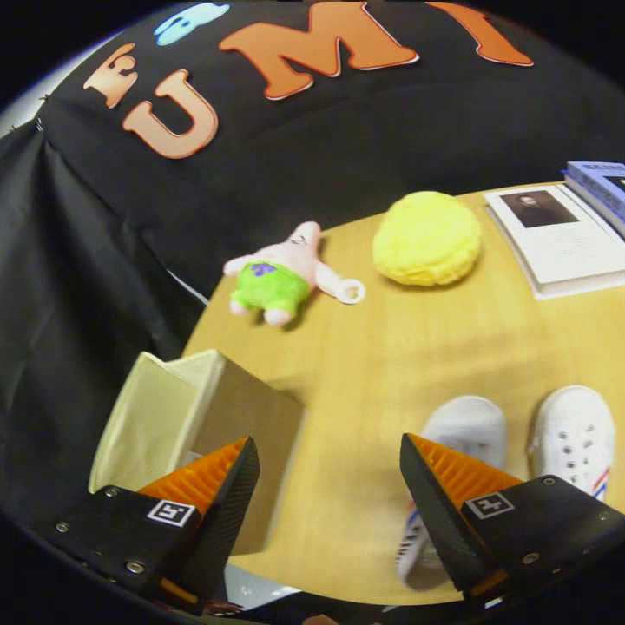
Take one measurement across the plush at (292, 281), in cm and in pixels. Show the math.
Real size ≈ 19.0 cm
Opposite edges: (232, 312), (326, 264)
Size in the image = √((326 − 232)² + (312 − 264)²) = 106 px
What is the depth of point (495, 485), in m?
0.077
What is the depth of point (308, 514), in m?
0.267
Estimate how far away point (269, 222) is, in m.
0.783
